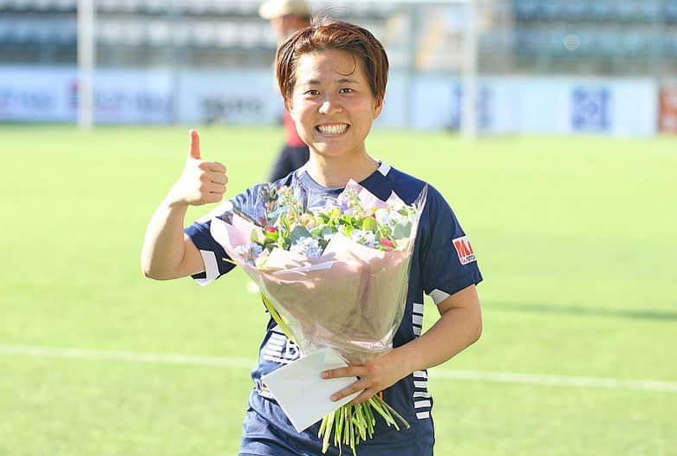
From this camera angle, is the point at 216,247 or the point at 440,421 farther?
the point at 440,421

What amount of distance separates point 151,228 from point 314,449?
0.66 metres

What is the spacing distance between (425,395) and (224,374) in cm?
364

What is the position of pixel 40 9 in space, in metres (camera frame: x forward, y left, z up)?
(49.56, 11.52, 8.45)

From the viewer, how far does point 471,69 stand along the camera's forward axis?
3500 centimetres

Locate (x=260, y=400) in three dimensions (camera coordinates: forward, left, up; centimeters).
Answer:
(321, 20, -43)

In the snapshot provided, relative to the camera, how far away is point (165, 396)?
243 inches

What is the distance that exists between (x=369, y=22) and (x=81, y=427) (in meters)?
36.5

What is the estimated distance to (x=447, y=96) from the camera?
4034cm

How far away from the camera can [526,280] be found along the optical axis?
10392 millimetres

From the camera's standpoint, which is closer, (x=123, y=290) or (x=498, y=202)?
(x=123, y=290)

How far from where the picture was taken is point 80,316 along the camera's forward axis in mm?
8379

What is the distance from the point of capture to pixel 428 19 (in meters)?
40.1

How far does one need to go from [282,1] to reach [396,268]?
529cm

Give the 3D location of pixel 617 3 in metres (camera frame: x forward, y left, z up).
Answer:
(48.17, -10.50, 8.46)

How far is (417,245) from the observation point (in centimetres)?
314

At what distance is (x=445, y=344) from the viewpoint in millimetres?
3036

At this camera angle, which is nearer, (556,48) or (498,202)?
(498,202)

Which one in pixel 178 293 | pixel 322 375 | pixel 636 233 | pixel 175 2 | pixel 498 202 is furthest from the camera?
pixel 175 2

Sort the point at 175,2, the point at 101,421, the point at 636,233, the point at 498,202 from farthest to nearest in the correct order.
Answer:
the point at 175,2, the point at 498,202, the point at 636,233, the point at 101,421

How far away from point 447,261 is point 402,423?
41 cm

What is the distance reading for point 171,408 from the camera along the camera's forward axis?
19.5 ft

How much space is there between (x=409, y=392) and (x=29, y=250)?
30.4ft
